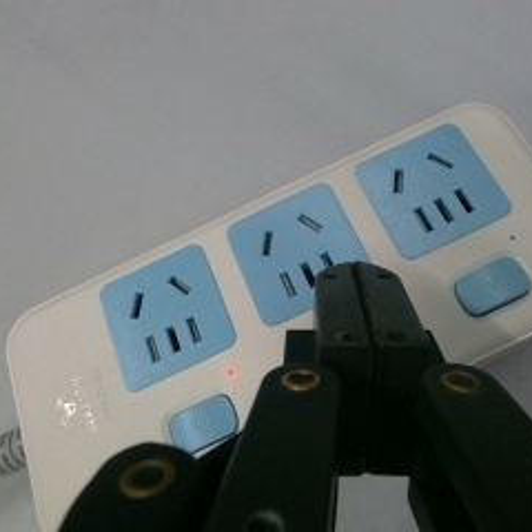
The length of the small rounded blue switch seen at (495,284) is about 0.7 inches.
The estimated depth of the small rounded blue switch seen at (495,284) from the camera is 4.9 inches.
The physical width of the small rounded blue switch seen at (495,284) comes out to 0.4 inches.
The power strip seen at (145,353) lies at a distance from the small rounded blue switch seen at (495,284) of about 3.8 inches.
